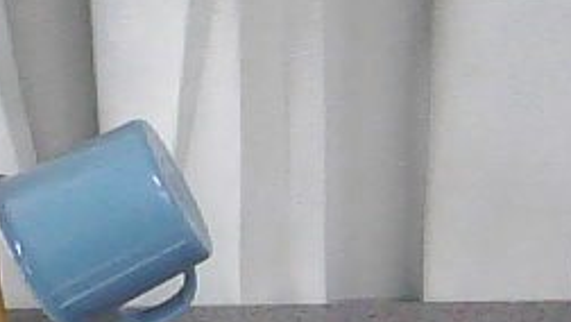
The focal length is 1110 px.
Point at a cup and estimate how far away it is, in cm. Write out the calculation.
Pixel: (103, 223)
Edges: (24, 273), (194, 203)
Apparent span = sqrt((194 - 24)^2 + (273 - 203)^2) = 184 px
True span: about 7.4 cm
Distance from the camera = focal length * true span / apparent span = 1110 * 7.4 / 184 = 44.6 cm
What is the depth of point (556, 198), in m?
0.64
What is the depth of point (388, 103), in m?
0.62
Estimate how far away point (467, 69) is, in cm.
60.0
